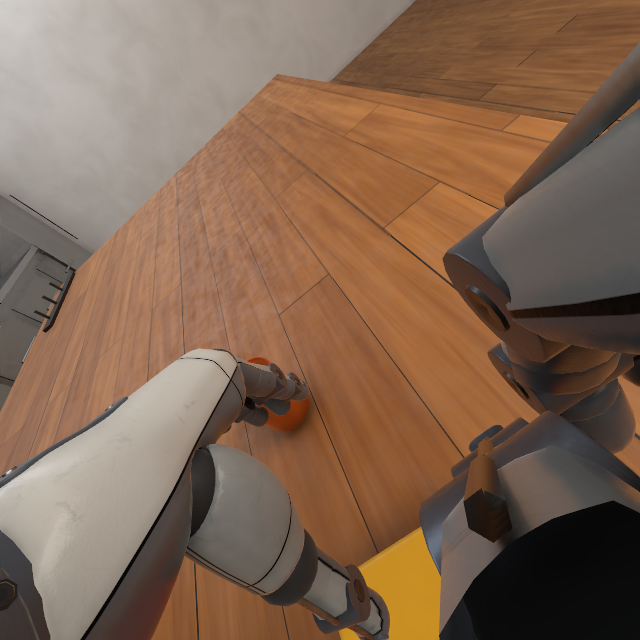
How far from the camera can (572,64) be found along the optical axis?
1718mm

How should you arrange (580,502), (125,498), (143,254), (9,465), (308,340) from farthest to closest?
(143,254), (9,465), (308,340), (125,498), (580,502)

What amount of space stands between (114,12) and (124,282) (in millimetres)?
3241

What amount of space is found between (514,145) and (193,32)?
3996 millimetres

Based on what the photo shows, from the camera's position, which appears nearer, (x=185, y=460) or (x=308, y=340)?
(x=185, y=460)

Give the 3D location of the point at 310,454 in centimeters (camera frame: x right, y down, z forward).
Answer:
(-1.3, 18.4, 44.2)

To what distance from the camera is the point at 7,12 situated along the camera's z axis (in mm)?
2731

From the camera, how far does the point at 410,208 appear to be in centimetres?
59.3

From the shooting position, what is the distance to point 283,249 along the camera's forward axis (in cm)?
77.0

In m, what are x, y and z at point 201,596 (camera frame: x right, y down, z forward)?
(-0.154, 0.360, 0.421)

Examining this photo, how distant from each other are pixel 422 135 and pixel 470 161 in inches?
7.01

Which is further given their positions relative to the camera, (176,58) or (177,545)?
(176,58)

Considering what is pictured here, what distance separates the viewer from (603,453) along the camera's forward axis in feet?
0.076

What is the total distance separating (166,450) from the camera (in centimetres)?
7.9

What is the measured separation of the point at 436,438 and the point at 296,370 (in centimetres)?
24.9

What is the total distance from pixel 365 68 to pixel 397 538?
4.218 m

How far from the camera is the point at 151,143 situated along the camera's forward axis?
3601mm

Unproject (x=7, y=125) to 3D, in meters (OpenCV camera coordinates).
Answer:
(-3.026, -1.883, 3.133)

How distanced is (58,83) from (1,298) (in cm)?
212.1

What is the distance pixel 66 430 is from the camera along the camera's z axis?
913mm

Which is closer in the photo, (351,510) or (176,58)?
(351,510)

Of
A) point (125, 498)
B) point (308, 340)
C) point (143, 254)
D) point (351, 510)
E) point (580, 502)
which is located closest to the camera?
point (580, 502)

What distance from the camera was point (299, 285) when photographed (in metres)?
0.659
